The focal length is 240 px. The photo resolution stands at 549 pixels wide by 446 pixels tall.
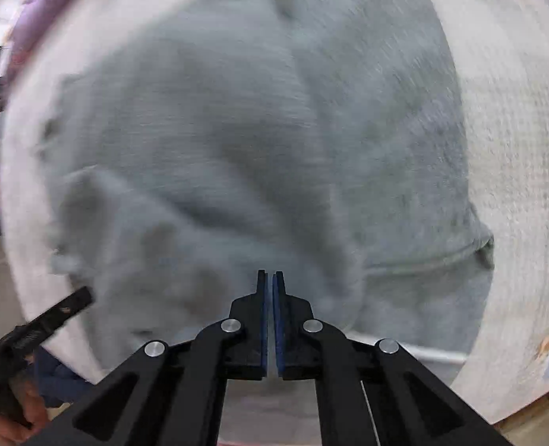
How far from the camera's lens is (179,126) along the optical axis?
156 millimetres

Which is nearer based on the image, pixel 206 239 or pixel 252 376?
pixel 252 376

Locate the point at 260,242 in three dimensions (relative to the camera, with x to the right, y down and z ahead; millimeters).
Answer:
(-9, 12, 148)

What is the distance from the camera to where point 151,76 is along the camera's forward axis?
0.162m

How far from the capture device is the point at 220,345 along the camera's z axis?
0.223 ft

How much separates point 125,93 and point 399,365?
26.0 centimetres

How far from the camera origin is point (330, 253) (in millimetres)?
146

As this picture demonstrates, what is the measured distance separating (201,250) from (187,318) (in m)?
0.049

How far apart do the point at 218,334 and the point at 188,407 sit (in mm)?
31

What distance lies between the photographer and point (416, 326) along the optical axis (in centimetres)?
13.7

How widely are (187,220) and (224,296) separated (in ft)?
0.176

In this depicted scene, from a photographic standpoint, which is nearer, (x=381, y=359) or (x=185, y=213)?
(x=381, y=359)

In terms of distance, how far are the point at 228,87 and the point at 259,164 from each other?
61mm

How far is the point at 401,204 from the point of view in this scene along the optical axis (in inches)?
5.25

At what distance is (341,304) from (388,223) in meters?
0.058

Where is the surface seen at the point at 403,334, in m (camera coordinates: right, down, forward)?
(0.090, 0.077, 0.139)

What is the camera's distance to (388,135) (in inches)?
5.19

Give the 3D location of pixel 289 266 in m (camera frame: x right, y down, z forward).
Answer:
(0.009, 0.026, 0.146)

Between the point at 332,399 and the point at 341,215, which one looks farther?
the point at 341,215

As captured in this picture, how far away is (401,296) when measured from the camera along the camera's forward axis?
13.9 cm

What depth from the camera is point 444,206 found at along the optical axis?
12.5cm
